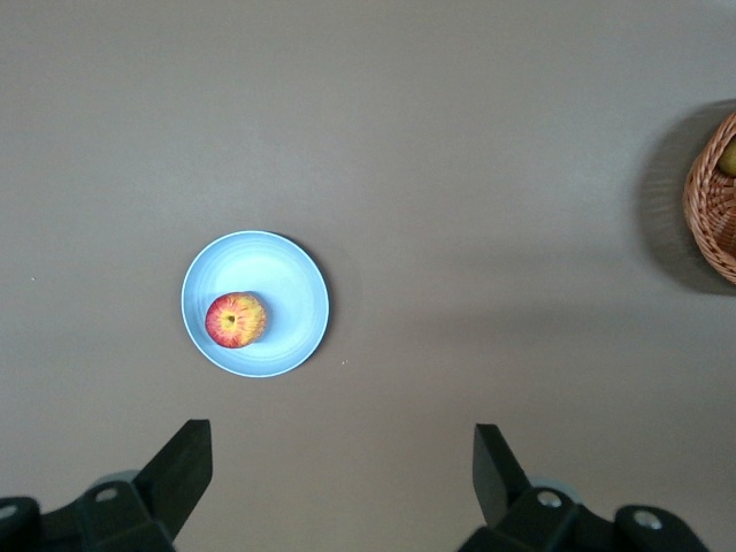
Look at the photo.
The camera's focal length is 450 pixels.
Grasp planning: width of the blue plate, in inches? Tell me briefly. In reality, the blue plate is 7.8 in wide.
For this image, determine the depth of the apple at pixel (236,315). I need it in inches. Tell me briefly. Along the camera's viewing axis, the apple at pixel (236,315) is 21.8 in out.
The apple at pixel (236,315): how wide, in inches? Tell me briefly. For the apple at pixel (236,315), the width is 2.9 in.
